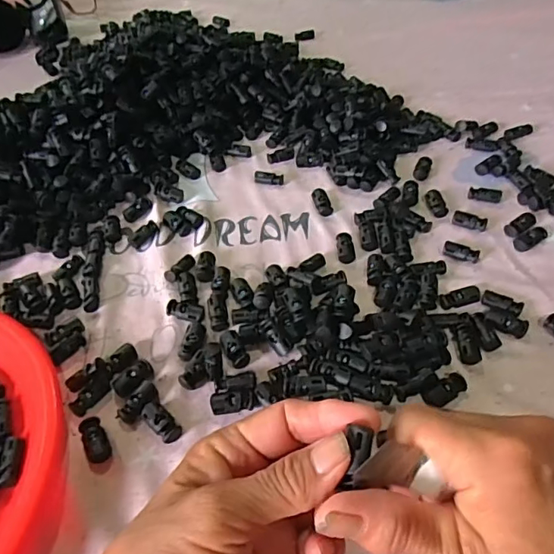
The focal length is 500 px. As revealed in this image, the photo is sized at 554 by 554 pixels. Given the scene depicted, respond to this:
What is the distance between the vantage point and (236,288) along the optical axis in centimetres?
37.7

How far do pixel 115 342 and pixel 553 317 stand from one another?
1.009 feet

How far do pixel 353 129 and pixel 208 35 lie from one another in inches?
8.04

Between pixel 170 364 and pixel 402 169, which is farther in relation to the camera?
pixel 402 169

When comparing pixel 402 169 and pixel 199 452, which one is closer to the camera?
pixel 199 452

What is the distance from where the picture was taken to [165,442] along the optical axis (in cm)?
30.2

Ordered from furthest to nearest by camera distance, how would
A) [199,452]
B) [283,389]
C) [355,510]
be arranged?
[283,389] > [199,452] > [355,510]

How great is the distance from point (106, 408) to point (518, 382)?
0.267 m

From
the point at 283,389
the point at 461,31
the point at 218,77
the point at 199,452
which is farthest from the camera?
the point at 461,31

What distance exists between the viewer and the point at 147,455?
302 mm

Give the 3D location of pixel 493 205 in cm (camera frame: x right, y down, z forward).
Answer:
(19.0, -6.3, 43.8)

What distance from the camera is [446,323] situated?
0.345m

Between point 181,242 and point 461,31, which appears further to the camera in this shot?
point 461,31

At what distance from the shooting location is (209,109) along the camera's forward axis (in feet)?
1.666

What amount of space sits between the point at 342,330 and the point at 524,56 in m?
0.484

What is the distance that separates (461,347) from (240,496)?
0.653ft

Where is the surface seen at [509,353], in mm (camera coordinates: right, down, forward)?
(157, 52, 339)

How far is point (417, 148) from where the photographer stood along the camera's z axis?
491 mm

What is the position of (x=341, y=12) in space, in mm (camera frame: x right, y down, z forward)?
(93, -383, 726)

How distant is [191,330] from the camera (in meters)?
0.355

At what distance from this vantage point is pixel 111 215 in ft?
1.471

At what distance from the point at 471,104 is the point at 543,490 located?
0.457 metres

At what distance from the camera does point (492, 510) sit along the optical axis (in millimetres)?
187
